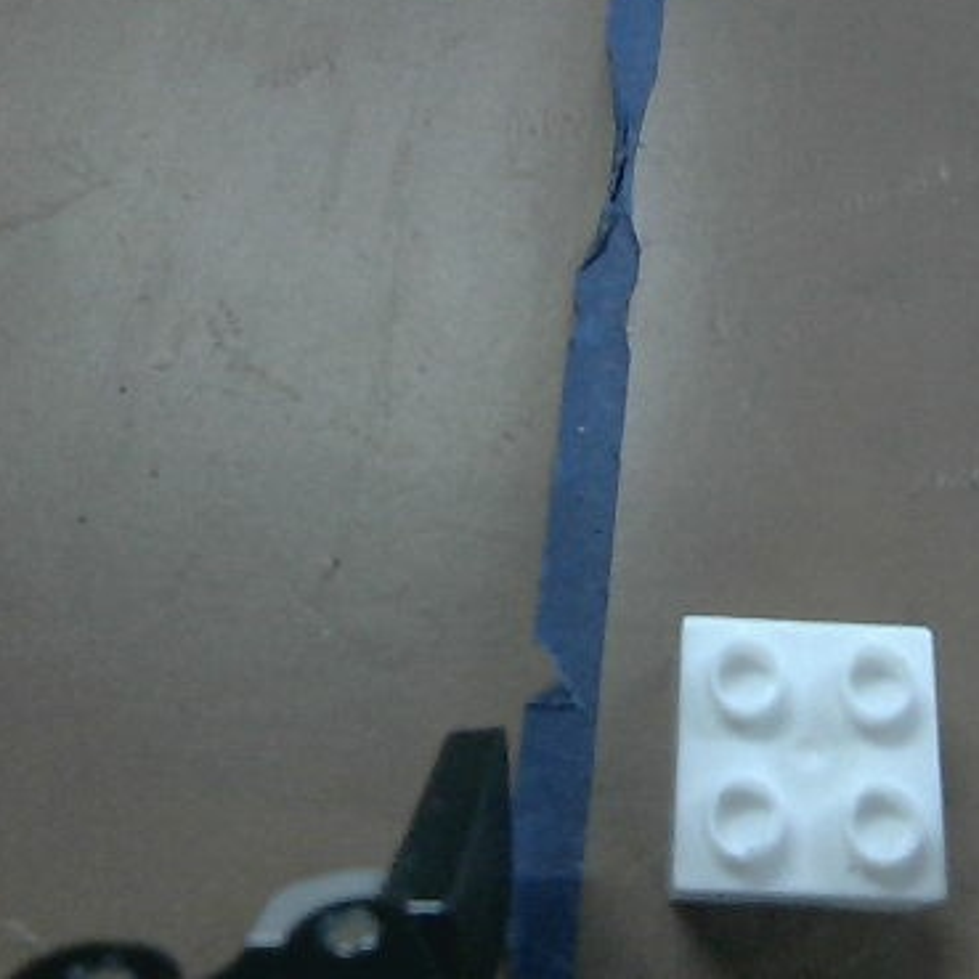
how wide would u say the block at <807, 773> is
(in centimetres)
3.1
